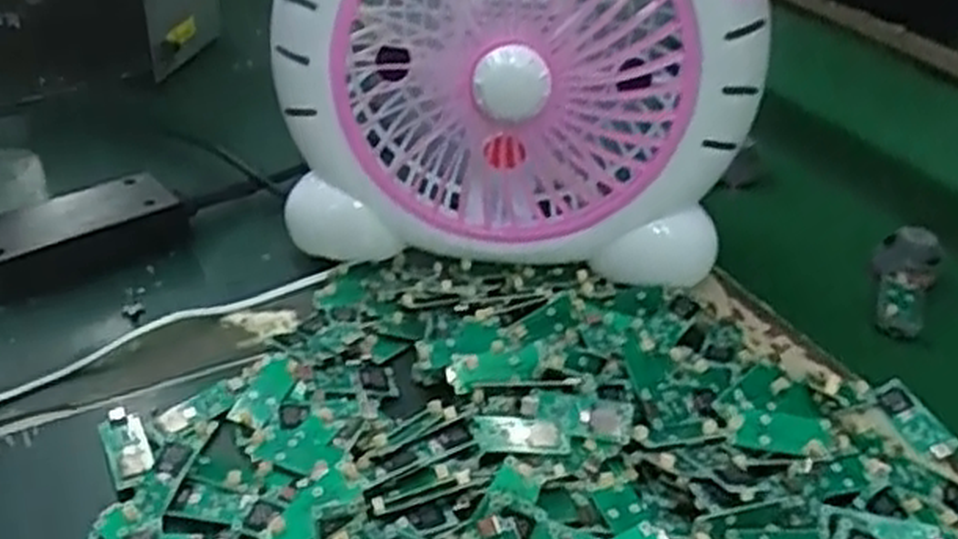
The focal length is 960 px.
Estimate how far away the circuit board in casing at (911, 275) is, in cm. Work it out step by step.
Edges: (918, 226), (887, 334)
Real size ≈ 6.7 cm
Size in pixels = √((918 − 887)² + (334 − 226)²) = 112 px
Depth = focal length × real size ÷ size in pixels = 960 × 6.7 ÷ 112 = 57.4 cm
